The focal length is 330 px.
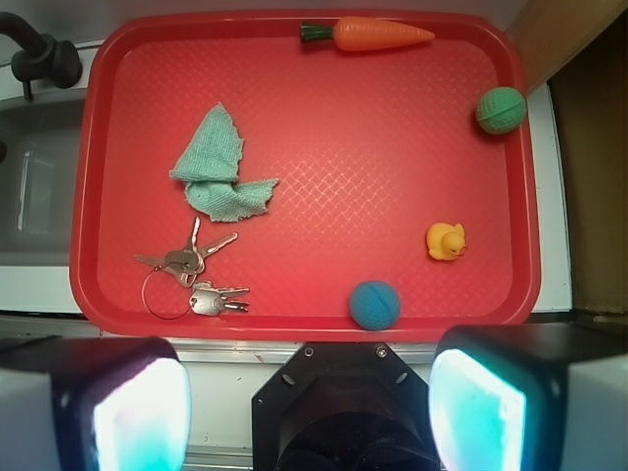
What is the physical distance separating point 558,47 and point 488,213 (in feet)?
0.492

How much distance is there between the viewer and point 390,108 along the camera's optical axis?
12.34 inches

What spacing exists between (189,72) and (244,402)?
31.2cm

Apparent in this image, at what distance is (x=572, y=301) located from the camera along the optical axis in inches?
12.21

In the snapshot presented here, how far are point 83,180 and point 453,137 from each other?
34.8 cm

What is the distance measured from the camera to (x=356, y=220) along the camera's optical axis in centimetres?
30.2

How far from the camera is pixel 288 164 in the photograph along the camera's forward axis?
301mm

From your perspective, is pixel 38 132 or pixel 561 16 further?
pixel 38 132

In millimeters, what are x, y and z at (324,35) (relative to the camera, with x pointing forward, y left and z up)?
(306, -11, 191)

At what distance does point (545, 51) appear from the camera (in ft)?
0.878

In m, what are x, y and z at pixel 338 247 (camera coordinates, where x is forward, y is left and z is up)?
(0.298, -0.023, -0.011)

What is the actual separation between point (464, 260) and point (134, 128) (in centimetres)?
33.3

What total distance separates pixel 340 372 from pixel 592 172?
0.944 ft

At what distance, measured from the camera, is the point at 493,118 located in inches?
11.37

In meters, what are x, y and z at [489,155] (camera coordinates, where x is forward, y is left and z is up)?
(0.314, -0.169, 0.077)

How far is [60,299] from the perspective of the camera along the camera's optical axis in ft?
0.932

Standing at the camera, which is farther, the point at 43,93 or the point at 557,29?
the point at 43,93

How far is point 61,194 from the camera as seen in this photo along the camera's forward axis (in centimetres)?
29.5

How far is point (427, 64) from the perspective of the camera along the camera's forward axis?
1.054ft

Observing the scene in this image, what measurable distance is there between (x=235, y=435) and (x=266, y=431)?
0.038 m
